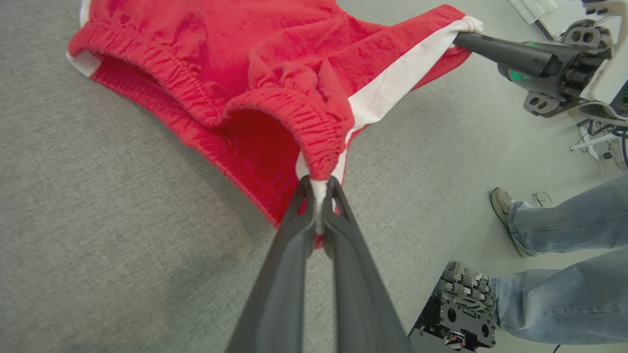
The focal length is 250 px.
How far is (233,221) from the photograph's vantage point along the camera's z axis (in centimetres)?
16.9

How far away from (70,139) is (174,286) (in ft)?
0.355

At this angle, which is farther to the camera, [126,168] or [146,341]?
[126,168]

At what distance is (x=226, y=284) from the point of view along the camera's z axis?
15.6 centimetres

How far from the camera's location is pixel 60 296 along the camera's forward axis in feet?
0.390

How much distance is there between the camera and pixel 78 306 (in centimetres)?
12.1

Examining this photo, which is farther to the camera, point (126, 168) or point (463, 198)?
point (463, 198)

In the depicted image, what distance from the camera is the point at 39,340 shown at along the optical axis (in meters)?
0.110

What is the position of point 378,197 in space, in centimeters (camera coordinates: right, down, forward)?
(6.1, 2.0, 23.8)

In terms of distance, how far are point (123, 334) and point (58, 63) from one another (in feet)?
0.578

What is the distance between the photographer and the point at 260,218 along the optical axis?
0.586ft

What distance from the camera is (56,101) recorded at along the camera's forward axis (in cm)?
14.7

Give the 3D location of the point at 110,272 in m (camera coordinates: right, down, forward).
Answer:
(-0.110, 0.052, 0.131)

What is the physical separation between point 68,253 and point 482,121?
19.97 inches

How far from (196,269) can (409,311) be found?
0.600ft

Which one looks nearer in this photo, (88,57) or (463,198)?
(88,57)

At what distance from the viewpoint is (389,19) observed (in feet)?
1.250

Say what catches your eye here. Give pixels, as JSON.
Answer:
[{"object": "shoe", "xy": [501, 201]}]
